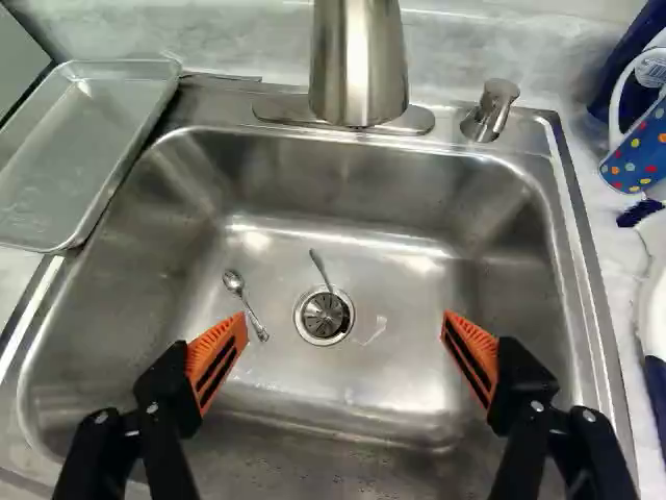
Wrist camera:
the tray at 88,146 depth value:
33.8 centimetres
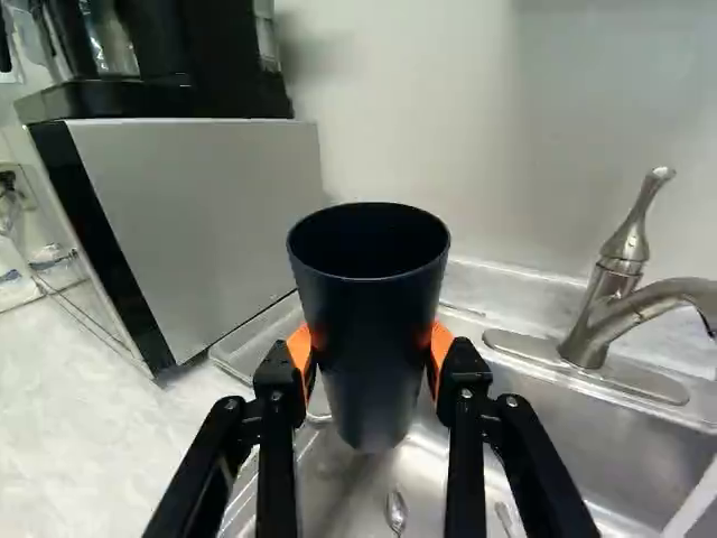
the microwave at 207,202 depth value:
33.4 centimetres
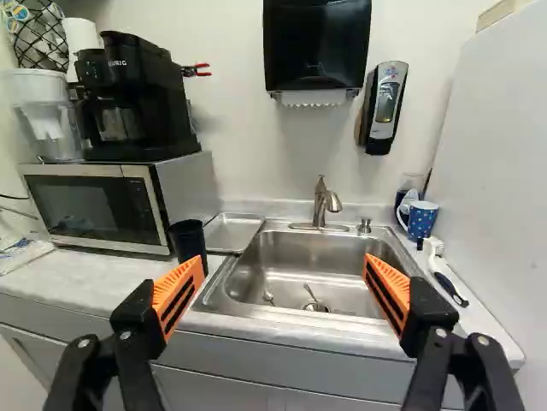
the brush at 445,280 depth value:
54.1 centimetres
